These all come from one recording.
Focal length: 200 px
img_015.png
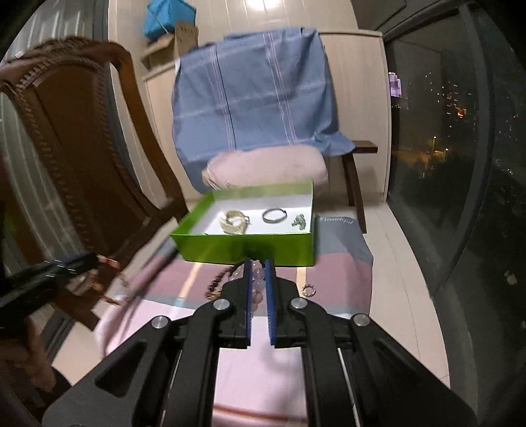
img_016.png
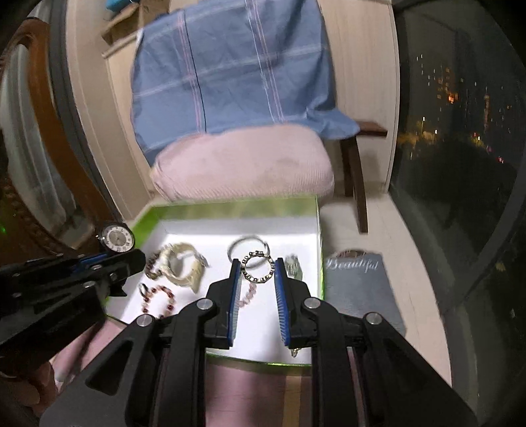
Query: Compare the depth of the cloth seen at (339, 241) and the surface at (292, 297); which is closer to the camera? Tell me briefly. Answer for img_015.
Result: Going with the surface at (292, 297).
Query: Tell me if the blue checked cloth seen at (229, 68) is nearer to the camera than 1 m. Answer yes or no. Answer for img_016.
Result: yes
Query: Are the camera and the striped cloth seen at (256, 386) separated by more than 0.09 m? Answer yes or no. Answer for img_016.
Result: yes
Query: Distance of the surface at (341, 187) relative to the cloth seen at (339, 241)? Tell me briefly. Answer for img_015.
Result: That's roughly 0.984 m.
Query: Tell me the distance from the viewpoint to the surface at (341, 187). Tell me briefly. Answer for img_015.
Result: Depth: 1.259 m.
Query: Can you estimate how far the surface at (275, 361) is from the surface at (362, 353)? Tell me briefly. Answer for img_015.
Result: roughly 0.220 m
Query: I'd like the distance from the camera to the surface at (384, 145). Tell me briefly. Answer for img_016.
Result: I'd estimate 0.913 m.
